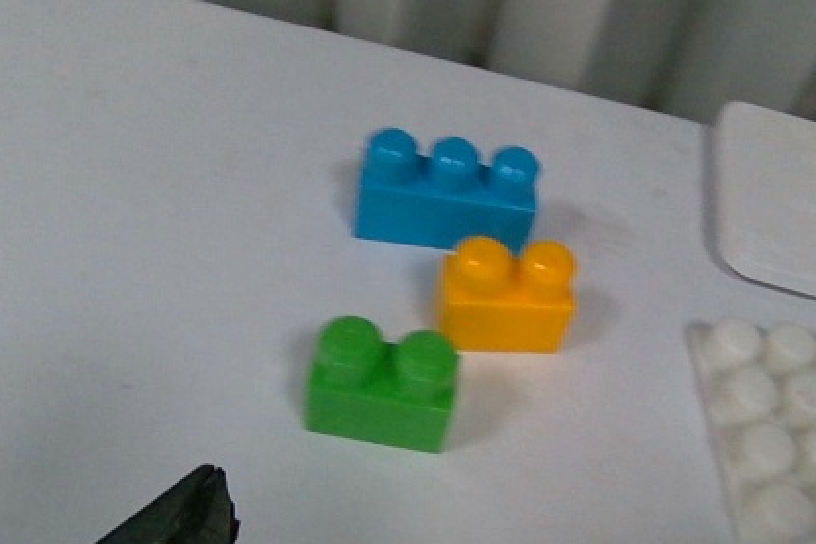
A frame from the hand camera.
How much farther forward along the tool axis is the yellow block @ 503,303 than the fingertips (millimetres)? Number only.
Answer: 257
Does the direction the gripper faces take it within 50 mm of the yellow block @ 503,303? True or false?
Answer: false
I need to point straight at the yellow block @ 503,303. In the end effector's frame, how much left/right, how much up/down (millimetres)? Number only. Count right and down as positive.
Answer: [4, 100]
